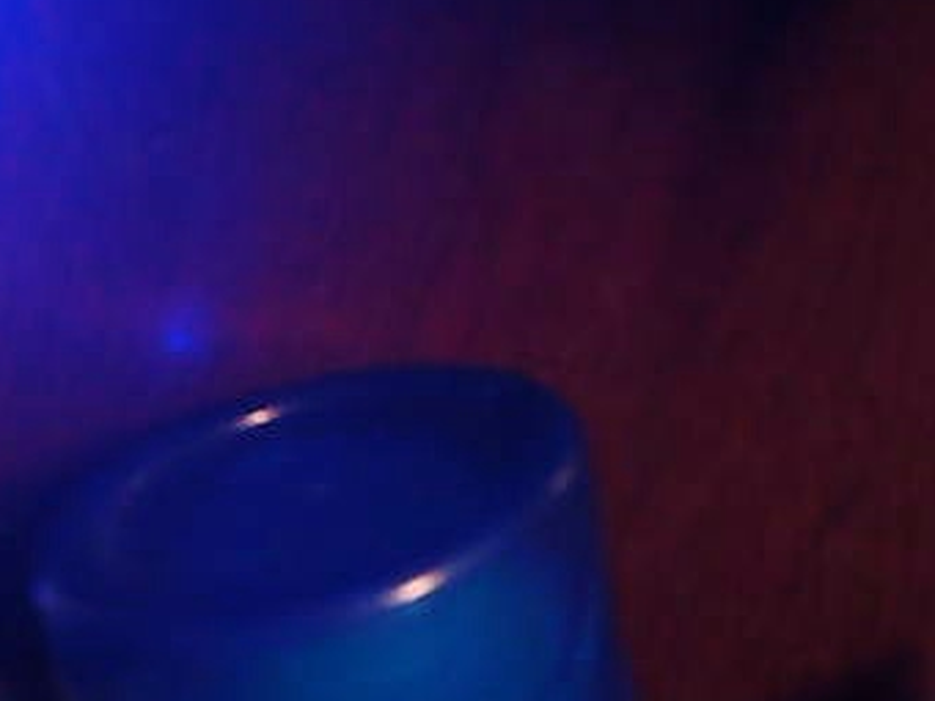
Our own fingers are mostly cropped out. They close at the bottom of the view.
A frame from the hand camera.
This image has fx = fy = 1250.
Need to align with the blue cap: what's my horizontal and vertical correction, in cm? Digits only. Positive means right and down.

(-0.8, -2.0)

How far into the scene is the blue cap, counting from the camera, in cm? Digits only.

7.7

